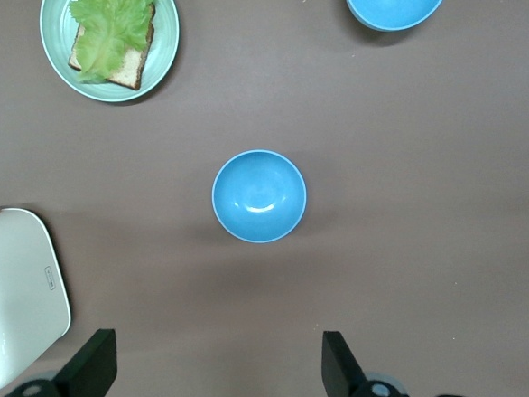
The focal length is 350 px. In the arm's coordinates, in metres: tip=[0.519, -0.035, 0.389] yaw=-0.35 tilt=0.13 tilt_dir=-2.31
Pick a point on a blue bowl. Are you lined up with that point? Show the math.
Blue bowl: at (259, 189)
Where the gripper would land: (248, 194)
Error right in the image ~ 0.017 m
Error up in the image ~ 0.008 m
Image right, in the arm's axes = (cos(yaw), sin(yaw)) = (cos(-0.35), sin(-0.35)) = (0.939, -0.343)
Image up, in the arm's axes = (-sin(yaw), cos(yaw)) = (0.343, 0.939)
Move = error right * image right + error up * image up = 0.017 * (0.939, -0.343) + 0.008 * (0.343, 0.939) = (0.019, 0.002) m
New position = tip + move = (0.519, -0.035) + (0.019, 0.002) = (0.538, -0.033) m
Length of the move = sqrt(0.019**2 + 0.002**2) = 0.019 m
Lined up (within 0.02 m)? 0.019 < 0.02, so yes
